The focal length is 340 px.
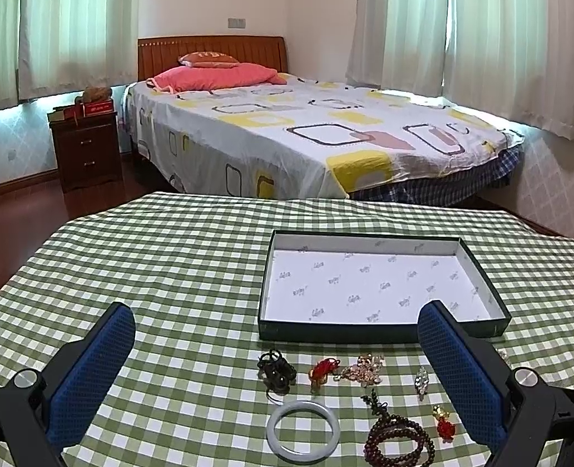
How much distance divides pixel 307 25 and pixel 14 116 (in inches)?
97.32

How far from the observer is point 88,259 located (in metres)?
0.514

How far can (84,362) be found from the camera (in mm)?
78

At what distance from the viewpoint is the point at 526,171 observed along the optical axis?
1.563m

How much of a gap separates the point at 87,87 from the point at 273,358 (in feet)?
7.864

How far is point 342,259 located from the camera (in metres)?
0.551

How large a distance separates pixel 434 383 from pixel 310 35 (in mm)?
2921

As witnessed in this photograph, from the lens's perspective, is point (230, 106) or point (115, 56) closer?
point (230, 106)

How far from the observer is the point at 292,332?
1.272 ft

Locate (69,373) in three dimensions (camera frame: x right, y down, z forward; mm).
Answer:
(-57, 38, 72)

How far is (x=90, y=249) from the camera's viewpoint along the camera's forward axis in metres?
0.541

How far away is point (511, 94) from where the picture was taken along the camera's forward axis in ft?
4.621

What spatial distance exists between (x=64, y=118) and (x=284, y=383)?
2153mm

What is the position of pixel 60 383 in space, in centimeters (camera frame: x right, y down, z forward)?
(-5.7, 4.0, 6.8)

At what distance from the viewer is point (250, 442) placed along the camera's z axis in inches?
11.05

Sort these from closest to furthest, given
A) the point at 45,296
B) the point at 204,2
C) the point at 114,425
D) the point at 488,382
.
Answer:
the point at 488,382
the point at 114,425
the point at 45,296
the point at 204,2

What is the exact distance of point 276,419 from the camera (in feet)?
0.996

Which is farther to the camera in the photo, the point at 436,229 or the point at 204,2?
the point at 204,2

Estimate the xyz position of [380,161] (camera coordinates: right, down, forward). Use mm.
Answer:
(244, -185, 854)

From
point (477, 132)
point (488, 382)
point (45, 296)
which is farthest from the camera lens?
point (477, 132)

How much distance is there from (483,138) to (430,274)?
1.195 m

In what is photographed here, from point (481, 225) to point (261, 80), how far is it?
2.001 meters

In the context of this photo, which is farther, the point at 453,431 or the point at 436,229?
the point at 436,229
